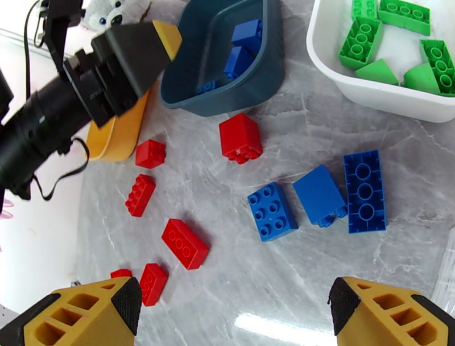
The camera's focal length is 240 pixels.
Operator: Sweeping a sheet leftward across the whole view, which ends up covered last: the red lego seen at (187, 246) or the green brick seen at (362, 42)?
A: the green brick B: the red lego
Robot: B
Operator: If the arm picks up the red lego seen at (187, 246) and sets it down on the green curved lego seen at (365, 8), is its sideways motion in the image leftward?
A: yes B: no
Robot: B
